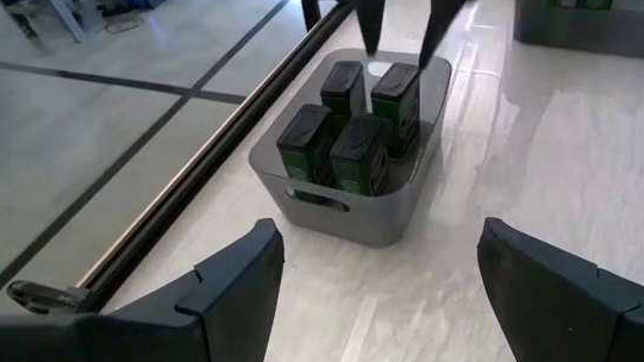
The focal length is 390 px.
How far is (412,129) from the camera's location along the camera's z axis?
1.313 ft

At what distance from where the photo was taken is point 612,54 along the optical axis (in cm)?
46.6

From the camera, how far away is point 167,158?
1875 mm

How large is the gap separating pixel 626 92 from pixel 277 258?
499 mm

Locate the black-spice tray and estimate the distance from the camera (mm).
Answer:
[352, 212], 314 mm

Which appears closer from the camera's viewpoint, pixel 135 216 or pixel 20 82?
pixel 135 216

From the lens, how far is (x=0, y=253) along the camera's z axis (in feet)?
5.461

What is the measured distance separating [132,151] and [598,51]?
1986 mm

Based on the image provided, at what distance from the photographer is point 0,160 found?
2.153 meters

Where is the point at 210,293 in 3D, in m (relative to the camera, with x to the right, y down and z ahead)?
(-0.019, 0.019, 0.066)

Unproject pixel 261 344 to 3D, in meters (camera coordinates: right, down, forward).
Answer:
(-0.014, 0.037, 0.088)

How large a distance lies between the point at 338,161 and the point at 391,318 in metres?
0.133

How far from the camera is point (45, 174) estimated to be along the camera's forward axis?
1.982 meters

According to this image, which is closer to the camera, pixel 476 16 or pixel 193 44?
pixel 476 16

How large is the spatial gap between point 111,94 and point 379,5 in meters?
2.544

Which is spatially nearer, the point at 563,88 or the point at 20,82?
the point at 563,88

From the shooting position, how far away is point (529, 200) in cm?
35.0

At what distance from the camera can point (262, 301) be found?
87 mm
